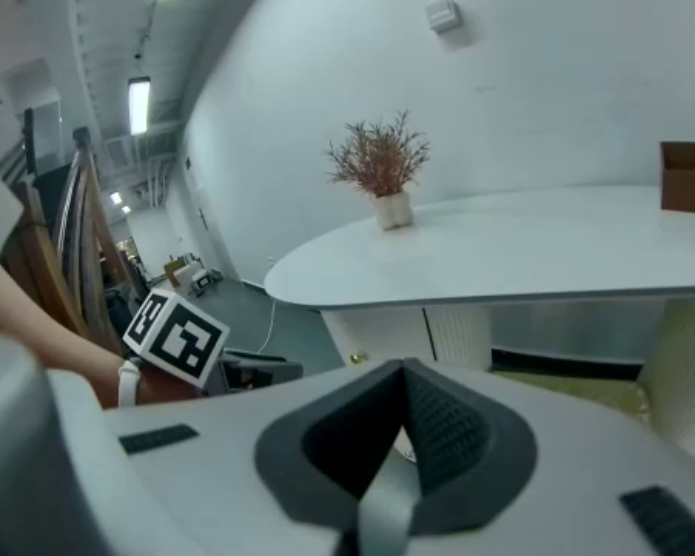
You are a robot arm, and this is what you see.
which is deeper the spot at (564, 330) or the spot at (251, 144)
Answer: spot at (251, 144)
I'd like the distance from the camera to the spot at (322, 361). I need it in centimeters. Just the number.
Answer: 138
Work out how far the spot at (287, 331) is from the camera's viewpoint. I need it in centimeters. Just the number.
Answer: 180
